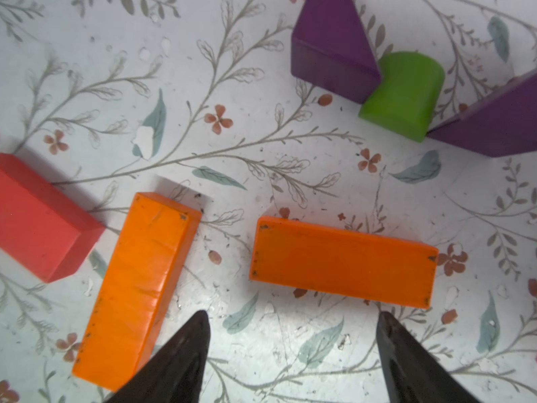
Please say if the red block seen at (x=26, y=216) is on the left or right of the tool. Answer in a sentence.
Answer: For alignment with the red block seen at (x=26, y=216), the direction of travel is left.
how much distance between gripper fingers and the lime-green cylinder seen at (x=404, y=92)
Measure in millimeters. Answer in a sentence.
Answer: From the end effector fingertips to the lime-green cylinder seen at (x=404, y=92) it is 109 mm.
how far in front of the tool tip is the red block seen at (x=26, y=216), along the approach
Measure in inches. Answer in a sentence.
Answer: Along where the gripper points, the separation between its tips and the red block seen at (x=26, y=216) is 1 in.
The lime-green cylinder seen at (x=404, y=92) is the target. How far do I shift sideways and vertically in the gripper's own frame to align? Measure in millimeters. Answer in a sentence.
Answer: To center the lime-green cylinder seen at (x=404, y=92) on the tool axis, the gripper moves 51 mm to the right and 82 mm up.
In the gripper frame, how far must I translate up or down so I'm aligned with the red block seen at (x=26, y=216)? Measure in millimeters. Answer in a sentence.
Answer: The up/down offset of the red block seen at (x=26, y=216) from the tool axis, in gripper coordinates, is 32 mm up.
